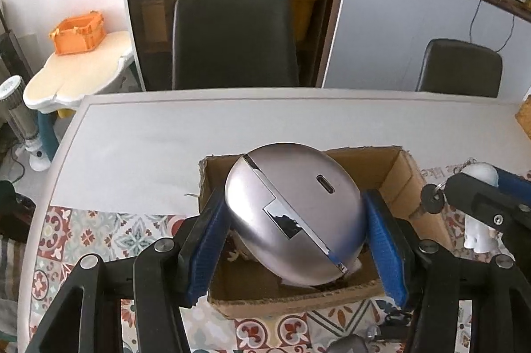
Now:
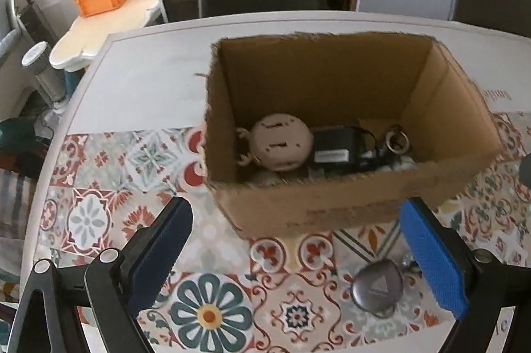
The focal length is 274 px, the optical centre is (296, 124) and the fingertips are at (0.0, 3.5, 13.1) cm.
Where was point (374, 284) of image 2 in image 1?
out of view
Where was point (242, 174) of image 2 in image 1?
[230, 268]
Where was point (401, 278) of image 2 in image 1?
[366, 348]
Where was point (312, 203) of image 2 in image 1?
[290, 305]
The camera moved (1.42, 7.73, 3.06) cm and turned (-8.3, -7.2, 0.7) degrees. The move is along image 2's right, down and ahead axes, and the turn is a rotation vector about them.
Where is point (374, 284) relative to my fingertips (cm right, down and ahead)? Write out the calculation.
Match in image 1: out of view, so can't triangulate
Depth by eye ≈ 22.7 cm
Right of the camera ≈ 7.7 cm
Down from the camera ≈ 15.6 cm
Offset = (right, down, depth) − fingertips = (7.7, 15.6, 22.7) − (0.0, 3.5, 13.1) = (7.7, 12.1, 9.6) cm
Between the fingers? no
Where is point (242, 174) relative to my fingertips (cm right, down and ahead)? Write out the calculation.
Match in image 1: (230, 268)
Lens distortion: too large to triangulate
Depth by eye ≈ 30.1 cm
Right of the camera ≈ -6.1 cm
Down from the camera ≈ 5.7 cm
Offset = (right, down, depth) − fingertips = (-6.1, 5.7, 30.1) − (0.0, 3.5, 13.1) = (-6.1, 2.2, 17.0) cm
Between the fingers? no
